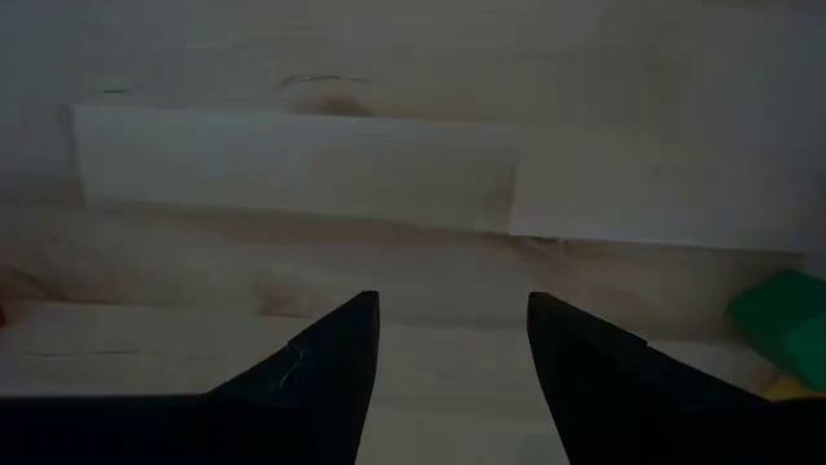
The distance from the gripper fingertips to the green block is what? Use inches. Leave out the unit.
5.9

